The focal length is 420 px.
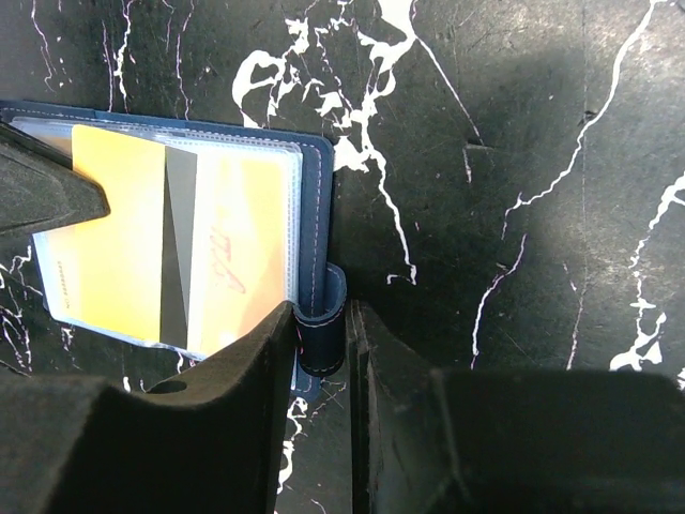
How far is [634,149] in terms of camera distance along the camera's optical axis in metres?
0.10

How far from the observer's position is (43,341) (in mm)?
242

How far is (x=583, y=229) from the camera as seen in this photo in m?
0.12

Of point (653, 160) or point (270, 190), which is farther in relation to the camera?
point (270, 190)

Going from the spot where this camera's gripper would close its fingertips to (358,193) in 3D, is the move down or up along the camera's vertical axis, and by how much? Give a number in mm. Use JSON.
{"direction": "up", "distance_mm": 39}

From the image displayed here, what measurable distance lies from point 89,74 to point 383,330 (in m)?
0.15

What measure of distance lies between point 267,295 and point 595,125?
0.11 meters

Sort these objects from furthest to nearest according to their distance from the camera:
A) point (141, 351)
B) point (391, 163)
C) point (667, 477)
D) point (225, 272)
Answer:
point (141, 351) > point (225, 272) > point (391, 163) > point (667, 477)

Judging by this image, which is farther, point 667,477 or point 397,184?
point 397,184

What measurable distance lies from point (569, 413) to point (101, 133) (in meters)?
0.17

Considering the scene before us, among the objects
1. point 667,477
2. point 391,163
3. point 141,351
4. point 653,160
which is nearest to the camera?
point 667,477

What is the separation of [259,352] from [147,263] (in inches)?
3.85

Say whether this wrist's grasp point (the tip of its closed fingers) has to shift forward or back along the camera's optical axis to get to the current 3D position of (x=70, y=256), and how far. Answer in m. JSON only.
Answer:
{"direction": "forward", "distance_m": 0.030}

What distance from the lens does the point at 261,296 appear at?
0.15 metres

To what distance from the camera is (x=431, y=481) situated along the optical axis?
44 millimetres

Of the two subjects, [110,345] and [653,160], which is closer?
[653,160]

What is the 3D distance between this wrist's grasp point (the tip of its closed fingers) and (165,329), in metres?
0.07

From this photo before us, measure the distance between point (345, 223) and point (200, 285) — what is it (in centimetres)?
6.3

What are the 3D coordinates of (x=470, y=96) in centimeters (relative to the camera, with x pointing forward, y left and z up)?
(11.4, -3.5, 4.5)

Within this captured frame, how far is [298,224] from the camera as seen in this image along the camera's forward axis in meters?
0.14

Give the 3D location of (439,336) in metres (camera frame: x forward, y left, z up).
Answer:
(0.144, -0.033, -0.026)

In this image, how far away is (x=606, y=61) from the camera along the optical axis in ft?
0.33

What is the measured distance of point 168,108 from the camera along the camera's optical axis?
0.502 ft

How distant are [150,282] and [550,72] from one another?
0.16 metres

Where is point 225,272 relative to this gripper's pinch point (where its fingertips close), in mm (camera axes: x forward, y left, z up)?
(6, 35, 13)

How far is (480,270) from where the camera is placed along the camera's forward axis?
131mm

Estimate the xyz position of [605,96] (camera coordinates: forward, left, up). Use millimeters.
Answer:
(103, -65, 41)
